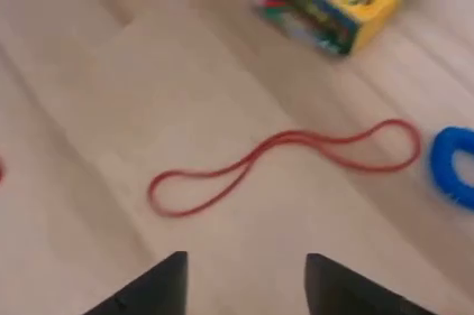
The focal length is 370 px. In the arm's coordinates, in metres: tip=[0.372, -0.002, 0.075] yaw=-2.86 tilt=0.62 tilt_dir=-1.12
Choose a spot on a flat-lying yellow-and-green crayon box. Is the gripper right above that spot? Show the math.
Flat-lying yellow-and-green crayon box: pixel (336, 24)
Where the gripper would land: (259, 278)
Gap right in the picture ~ 0.047 m
Gap up in the picture ~ 0.142 m
Picture right, in the arm's axes = (cos(yaw), sin(yaw)) = (cos(-2.86), sin(-2.86)) = (-0.961, -0.278)
Picture up, in the arm's axes = (-sin(yaw), cos(yaw)) = (0.278, -0.961)
Move = gap right * picture right + gap up * picture up = 0.047 * (-0.961, -0.278) + 0.142 * (0.278, -0.961) = (-0.006, -0.150) m
Target = tip + move = (0.372, -0.002) + (-0.006, -0.150) = (0.366, -0.152) m
Distance to move = sqrt((-0.006)**2 + (-0.150)**2) = 0.150 m
Lined up (within 0.02 m)? 0.150 >= 0.02, so no
